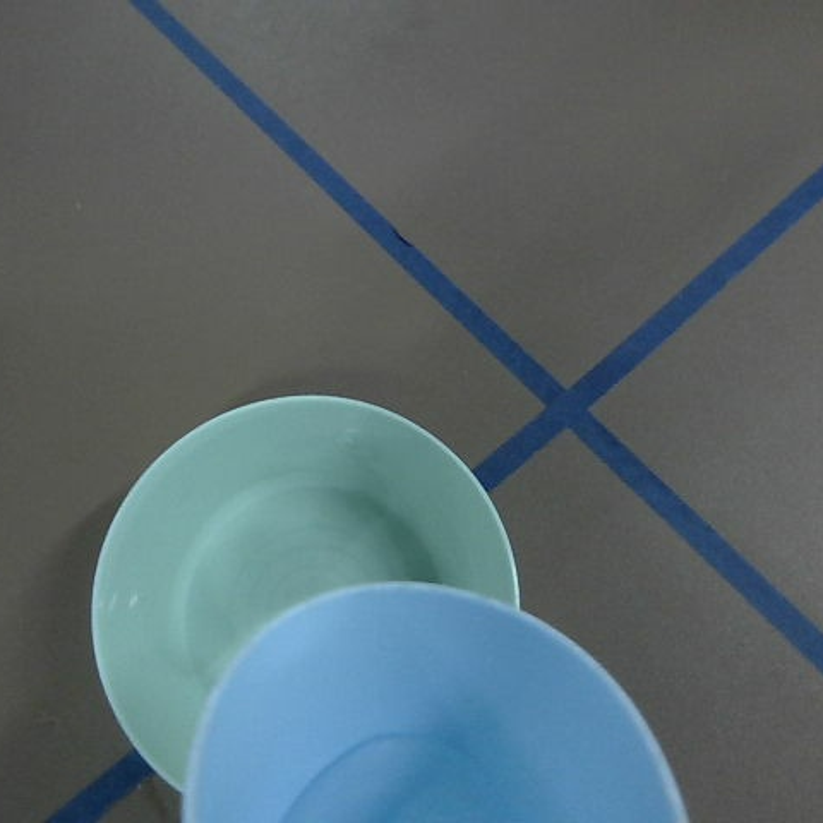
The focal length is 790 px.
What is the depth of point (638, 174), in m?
0.32
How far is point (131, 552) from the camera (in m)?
0.24
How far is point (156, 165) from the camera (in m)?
0.34
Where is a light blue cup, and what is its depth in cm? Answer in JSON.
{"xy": [391, 702], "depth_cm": 18.3}
